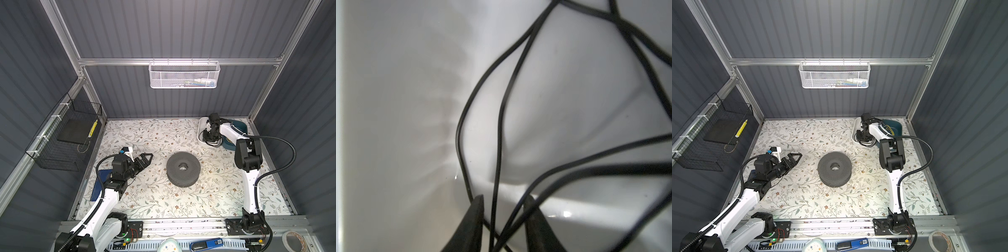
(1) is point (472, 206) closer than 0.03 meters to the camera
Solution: No
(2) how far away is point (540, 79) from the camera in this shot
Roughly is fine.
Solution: Roughly 0.09 meters
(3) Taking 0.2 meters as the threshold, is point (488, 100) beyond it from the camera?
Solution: No
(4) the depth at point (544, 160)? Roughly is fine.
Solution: Roughly 0.09 meters
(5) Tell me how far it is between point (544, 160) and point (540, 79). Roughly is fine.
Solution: Roughly 0.05 meters
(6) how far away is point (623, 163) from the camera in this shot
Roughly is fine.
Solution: Roughly 0.08 meters
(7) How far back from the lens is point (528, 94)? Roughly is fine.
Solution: Roughly 0.09 meters
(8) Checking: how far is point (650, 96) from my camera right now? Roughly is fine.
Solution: Roughly 0.07 meters
